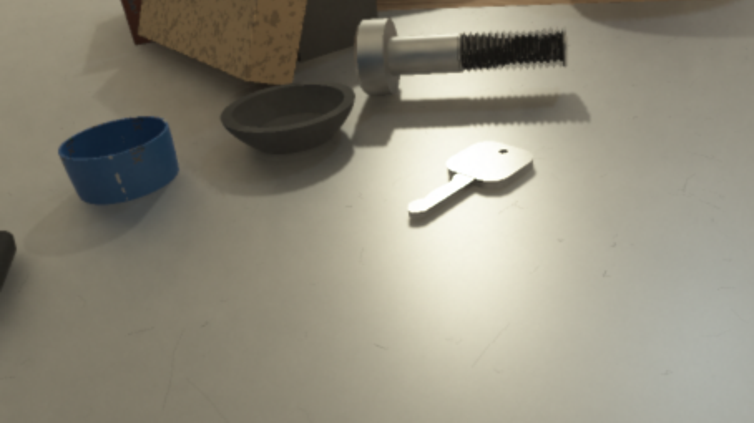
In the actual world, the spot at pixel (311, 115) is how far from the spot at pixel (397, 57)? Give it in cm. about 5 cm
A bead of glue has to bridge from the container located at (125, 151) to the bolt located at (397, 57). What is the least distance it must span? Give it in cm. about 9 cm
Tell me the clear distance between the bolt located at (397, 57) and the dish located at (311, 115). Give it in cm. about 1 cm
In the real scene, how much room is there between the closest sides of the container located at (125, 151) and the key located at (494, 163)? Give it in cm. about 11 cm
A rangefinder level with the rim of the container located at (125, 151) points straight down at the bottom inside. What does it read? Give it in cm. about 2 cm
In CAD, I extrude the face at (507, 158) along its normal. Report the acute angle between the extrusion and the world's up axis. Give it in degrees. about 2 degrees
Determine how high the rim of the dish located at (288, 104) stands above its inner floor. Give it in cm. about 1 cm
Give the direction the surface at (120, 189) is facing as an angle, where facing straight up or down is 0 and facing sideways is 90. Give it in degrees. about 85 degrees
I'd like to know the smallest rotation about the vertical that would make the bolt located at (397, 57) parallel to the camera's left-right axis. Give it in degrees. about 13 degrees
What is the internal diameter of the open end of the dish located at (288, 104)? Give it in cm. about 5 cm
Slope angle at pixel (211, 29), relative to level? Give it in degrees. about 66 degrees
